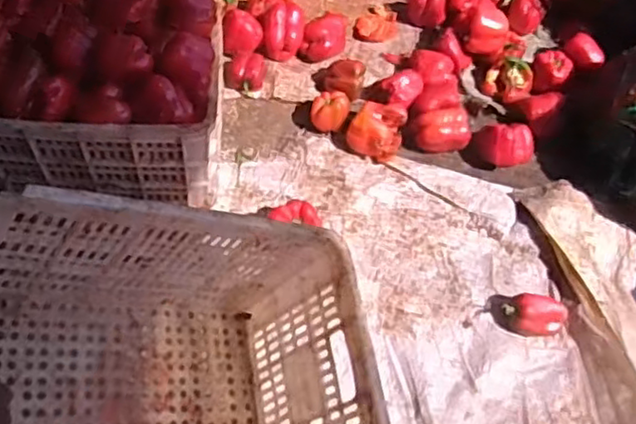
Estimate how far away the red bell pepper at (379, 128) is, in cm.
133.7
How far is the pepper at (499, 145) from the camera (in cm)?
133.3
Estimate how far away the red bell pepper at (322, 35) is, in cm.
149.4
